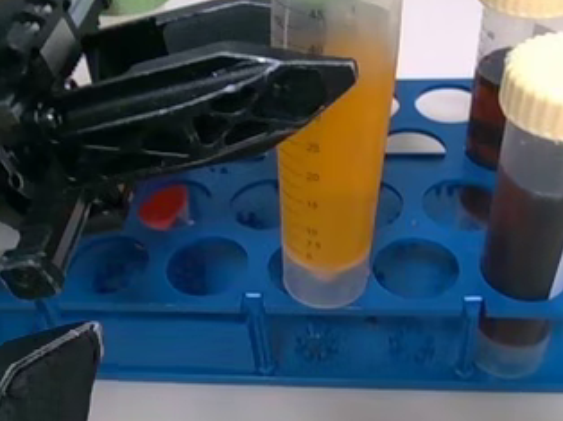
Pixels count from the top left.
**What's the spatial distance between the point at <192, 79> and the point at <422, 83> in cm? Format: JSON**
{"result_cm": 16.7}

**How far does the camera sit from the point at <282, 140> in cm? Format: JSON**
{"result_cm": 17.7}

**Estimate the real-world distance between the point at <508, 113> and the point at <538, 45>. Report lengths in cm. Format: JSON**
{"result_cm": 2.0}

